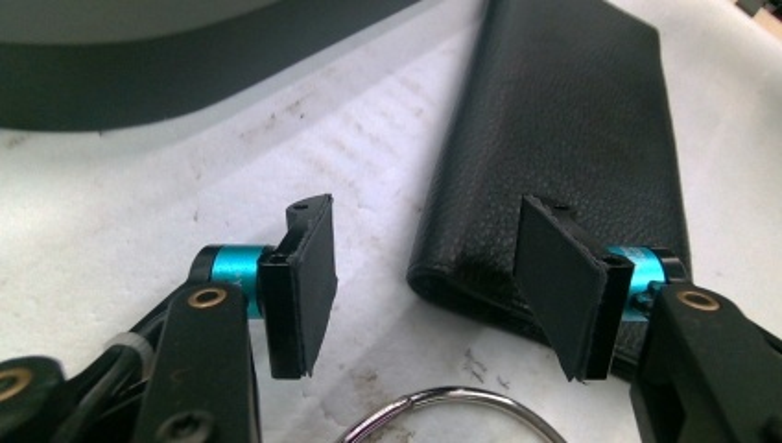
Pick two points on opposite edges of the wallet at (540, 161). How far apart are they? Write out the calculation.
Actual span ≈ 8.9 cm
Opposite edges: (448, 132), (680, 206)
Span in the image = sqrt((680 - 448)^2 + (206 - 132)^2) = 244 px
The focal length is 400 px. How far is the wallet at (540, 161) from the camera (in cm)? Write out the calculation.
Depth = focal length * actual span / span in the image = 400 * 8.9 / 244 = 14.6 cm
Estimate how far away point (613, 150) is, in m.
0.146
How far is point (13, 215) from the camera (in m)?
0.098
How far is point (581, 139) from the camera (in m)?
0.143
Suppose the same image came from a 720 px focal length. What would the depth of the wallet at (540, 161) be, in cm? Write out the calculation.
Depth = focal length * actual span / span in the image = 720 * 8.9 / 244 = 26.3 cm
